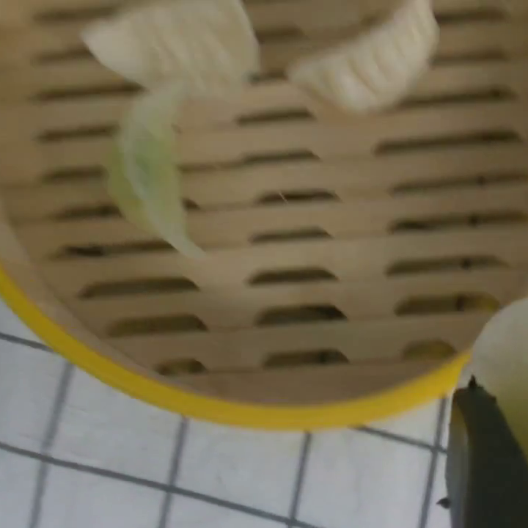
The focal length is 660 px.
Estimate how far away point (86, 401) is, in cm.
25.4
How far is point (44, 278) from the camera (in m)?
0.23
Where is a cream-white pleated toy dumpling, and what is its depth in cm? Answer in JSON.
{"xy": [361, 74], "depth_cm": 22.3}
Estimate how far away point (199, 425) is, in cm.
25.2
